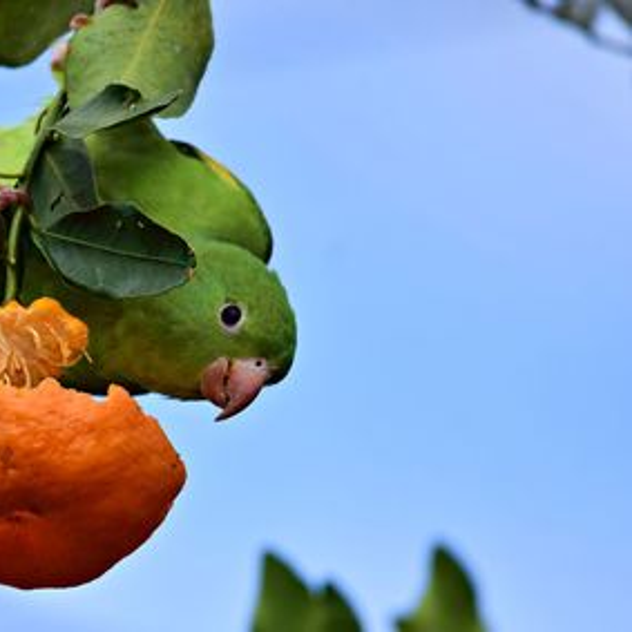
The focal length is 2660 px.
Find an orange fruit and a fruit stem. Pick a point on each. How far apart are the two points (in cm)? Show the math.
Orange fruit: pixel (16, 452), depth ≈ 58.5 cm
Fruit stem: pixel (21, 184), depth ≈ 67.1 cm
Offset in the image plane ≈ 6.3 cm
Depth offset = 67.1 - 58.5 = 8.6 cm
Straight-line distance = √(offset in the image plane² + depth offset²) = √(6.3² + 8.6²) = 10.7 cm
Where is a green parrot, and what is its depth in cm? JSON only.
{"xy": [175, 195], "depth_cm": 72.4}
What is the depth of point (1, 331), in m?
0.634
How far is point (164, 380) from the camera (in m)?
0.727
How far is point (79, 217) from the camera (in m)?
0.638
